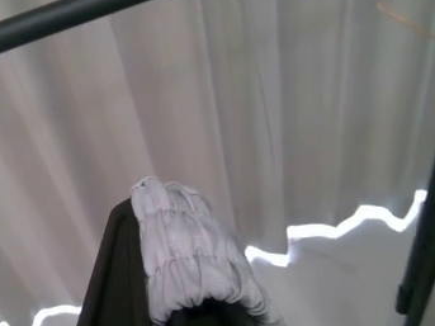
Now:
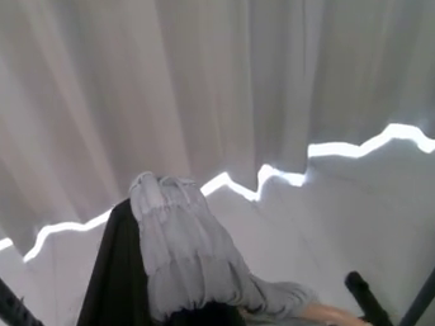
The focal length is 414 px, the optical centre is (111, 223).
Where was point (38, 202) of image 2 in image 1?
[34, 285]
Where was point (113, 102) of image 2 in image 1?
[103, 193]
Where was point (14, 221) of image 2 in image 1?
[11, 305]
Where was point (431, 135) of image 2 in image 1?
[399, 215]
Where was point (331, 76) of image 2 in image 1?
[298, 166]
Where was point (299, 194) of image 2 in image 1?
[283, 274]
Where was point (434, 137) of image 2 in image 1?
[402, 217]
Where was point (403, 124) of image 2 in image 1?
[373, 206]
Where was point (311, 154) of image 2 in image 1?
[291, 235]
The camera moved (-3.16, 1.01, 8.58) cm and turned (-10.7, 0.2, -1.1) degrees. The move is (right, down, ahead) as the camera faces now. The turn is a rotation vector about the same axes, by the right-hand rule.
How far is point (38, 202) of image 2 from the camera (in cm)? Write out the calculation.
In image 1: (34, 285)
Lens distortion: small
With the camera's turn undone = (34, 285) rotated by (10.7, -0.2, 1.1) degrees = (33, 206)
Disparity in x = 33 - 38 = -5 px, too small to triangulate
Estimated depth ≈ 142.6 cm
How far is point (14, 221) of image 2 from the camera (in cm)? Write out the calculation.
In image 1: (11, 305)
Lens distortion: small
With the camera's turn undone = (11, 305) rotated by (10.7, -0.2, 1.1) degrees = (11, 225)
Disparity in y = 225 - 221 = 4 px, too small to triangulate
Estimated depth ≈ 141.6 cm
